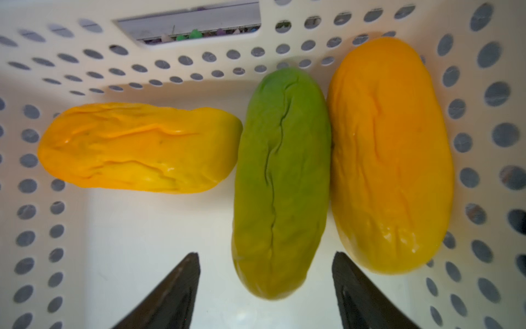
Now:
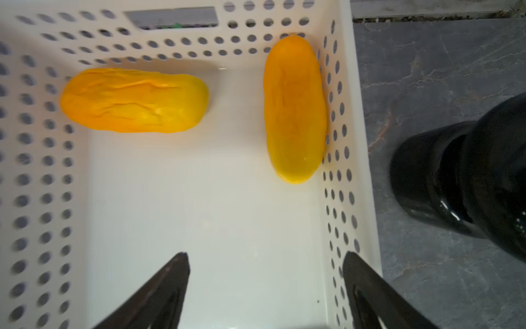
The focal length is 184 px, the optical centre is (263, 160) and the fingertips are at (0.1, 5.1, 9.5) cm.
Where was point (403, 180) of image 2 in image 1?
out of view
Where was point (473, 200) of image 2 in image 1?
out of view
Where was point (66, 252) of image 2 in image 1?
out of view
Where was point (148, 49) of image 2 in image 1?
[156, 71]
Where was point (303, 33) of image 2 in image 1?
[394, 32]
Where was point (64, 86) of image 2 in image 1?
[44, 133]
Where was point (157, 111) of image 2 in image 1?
[169, 172]
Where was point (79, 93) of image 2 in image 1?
[59, 146]
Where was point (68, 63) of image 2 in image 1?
[56, 96]
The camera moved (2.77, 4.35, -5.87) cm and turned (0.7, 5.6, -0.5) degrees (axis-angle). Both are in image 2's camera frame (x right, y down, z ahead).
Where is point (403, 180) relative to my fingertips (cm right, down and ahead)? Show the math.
In image 1: out of view, so can't triangulate
Depth ~ 17.5 cm
Right of the camera = (x - centre x) * depth / focal length = (403 - 263) * 17.5 / 184 = 13.3 cm
Down from the camera = (y - centre y) * depth / focal length = (180 - 160) * 17.5 / 184 = 1.9 cm
Offset = (right, down, depth) - fingertips = (13.3, 1.9, 17.5) - (0.1, 5.1, 9.5) = (13.2, -3.2, 8.0) cm
Between the fingers? no
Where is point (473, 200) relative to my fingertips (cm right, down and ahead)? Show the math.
In image 1: out of view, so can't triangulate
Depth ~ 12.1 cm
Right of the camera ~ 13.8 cm
Down from the camera ~ 2.4 cm
Offset = (right, down, depth) - fingertips = (13.8, 2.4, 12.1) - (0.1, 5.1, 9.5) = (13.7, -2.7, 2.6) cm
Between the fingers? no
